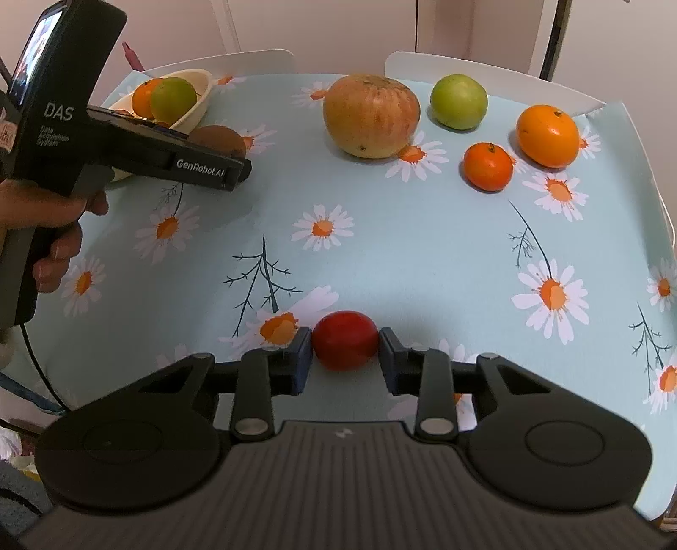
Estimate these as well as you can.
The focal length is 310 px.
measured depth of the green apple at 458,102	22.7 cm.
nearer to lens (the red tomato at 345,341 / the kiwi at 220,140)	The red tomato.
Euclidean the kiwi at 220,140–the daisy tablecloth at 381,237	14.2 cm.
